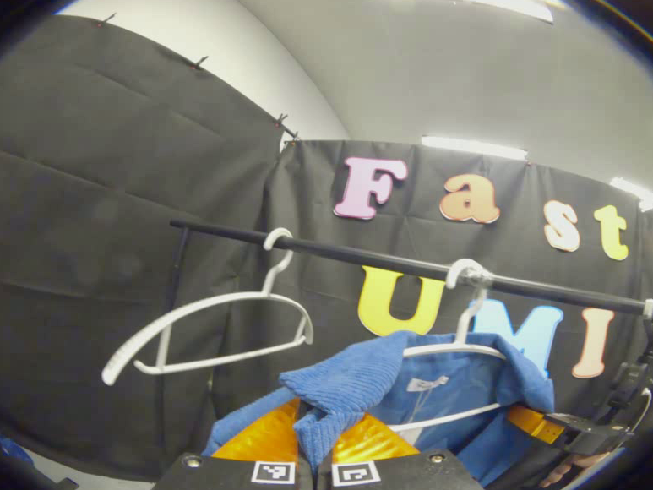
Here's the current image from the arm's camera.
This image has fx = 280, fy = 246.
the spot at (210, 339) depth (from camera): 40.6 in.
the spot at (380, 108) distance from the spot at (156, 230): 92.6 in.
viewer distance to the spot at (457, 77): 60.4 in.
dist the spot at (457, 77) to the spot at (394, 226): 65.8 in.
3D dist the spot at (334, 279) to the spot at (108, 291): 33.6 in.
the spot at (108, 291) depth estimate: 26.6 in.
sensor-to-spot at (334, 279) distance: 41.7 in.
